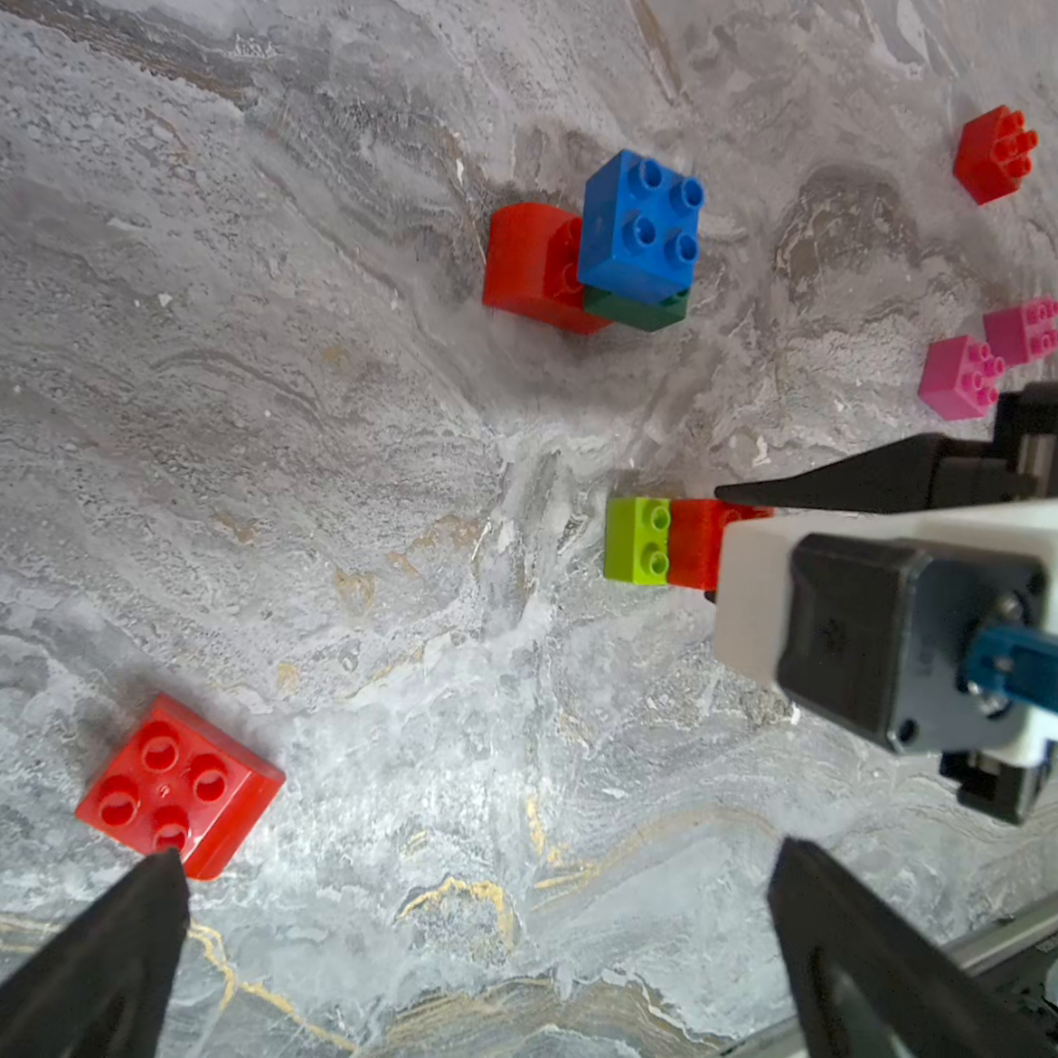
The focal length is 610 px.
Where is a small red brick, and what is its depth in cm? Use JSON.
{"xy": [995, 151], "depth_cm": 32.9}
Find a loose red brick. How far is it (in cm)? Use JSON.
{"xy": [176, 784], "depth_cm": 16.7}
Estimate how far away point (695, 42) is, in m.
0.263
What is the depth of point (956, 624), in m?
0.095
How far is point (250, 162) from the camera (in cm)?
18.9
